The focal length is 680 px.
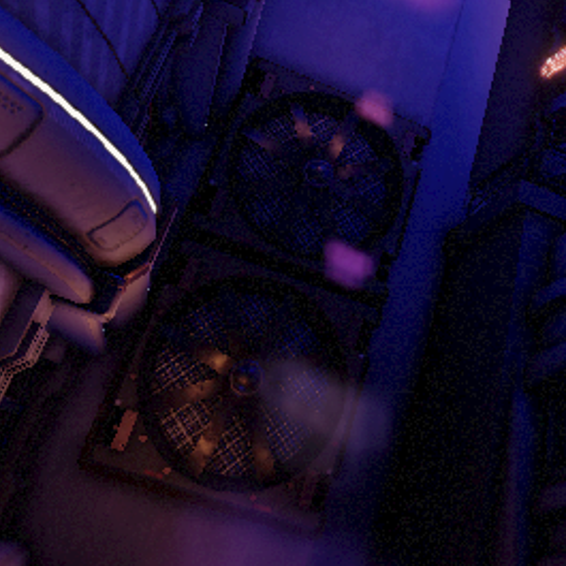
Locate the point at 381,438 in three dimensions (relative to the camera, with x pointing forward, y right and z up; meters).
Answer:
(15.25, 2.18, -3.25)

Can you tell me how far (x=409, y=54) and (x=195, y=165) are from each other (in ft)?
19.7

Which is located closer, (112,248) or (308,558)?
(112,248)

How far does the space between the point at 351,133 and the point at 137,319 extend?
18.6 ft

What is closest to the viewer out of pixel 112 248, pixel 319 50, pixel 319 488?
pixel 112 248

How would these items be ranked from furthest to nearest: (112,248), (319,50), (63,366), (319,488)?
(319,50) → (319,488) → (63,366) → (112,248)

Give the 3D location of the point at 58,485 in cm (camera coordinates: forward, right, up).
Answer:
(1270, -367, -327)

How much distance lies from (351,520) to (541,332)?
541 centimetres

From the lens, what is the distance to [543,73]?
24484 millimetres

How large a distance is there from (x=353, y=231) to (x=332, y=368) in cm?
281

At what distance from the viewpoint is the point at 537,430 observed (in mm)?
11949

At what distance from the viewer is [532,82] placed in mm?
25181

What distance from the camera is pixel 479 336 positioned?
13935 millimetres

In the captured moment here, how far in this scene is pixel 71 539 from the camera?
12578 mm

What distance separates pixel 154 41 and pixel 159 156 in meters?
4.96

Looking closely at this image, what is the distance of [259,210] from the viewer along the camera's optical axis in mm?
13883

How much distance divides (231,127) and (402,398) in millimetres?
7264

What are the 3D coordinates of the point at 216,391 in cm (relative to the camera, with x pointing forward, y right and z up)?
(1283, -111, -184)

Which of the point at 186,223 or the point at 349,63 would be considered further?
the point at 349,63

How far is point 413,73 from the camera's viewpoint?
15.8 meters

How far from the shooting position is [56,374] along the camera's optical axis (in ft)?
41.0

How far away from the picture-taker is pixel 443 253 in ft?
56.6

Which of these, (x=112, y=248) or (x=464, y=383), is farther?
(x=464, y=383)
